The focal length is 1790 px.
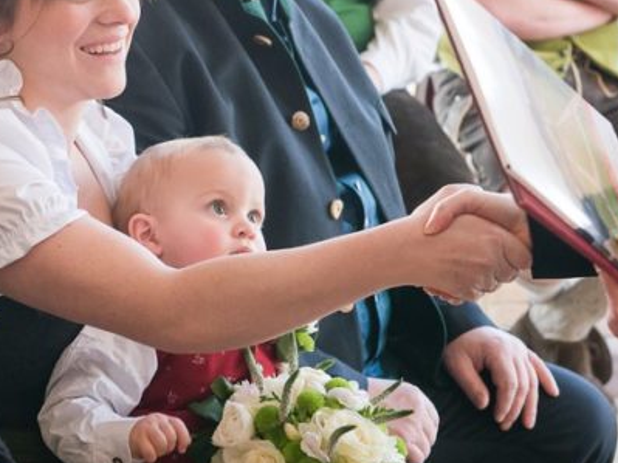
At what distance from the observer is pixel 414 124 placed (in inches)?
156

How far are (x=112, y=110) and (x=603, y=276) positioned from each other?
762mm

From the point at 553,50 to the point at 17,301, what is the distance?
2.47m

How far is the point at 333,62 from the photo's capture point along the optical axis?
2.81 metres

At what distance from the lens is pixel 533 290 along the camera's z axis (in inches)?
177

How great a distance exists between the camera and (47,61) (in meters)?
2.20

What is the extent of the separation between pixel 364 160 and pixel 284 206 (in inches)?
9.3

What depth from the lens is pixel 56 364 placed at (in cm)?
214

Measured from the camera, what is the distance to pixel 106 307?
2010 mm

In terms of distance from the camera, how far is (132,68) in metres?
2.49

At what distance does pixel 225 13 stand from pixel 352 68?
0.97 feet

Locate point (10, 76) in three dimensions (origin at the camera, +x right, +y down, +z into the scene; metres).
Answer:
(-0.37, -0.19, 2.20)

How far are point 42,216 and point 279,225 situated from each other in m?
0.58

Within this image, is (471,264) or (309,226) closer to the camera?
(471,264)

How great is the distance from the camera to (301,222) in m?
2.56

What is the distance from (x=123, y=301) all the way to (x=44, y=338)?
0.18 meters

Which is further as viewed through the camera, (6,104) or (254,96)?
(254,96)

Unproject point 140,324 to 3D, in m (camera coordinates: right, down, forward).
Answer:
(-0.19, 0.10, 2.01)

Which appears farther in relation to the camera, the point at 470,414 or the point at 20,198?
the point at 470,414

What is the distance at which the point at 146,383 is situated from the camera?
2157 mm

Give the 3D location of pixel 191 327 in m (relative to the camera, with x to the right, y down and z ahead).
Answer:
(-0.13, 0.11, 2.01)
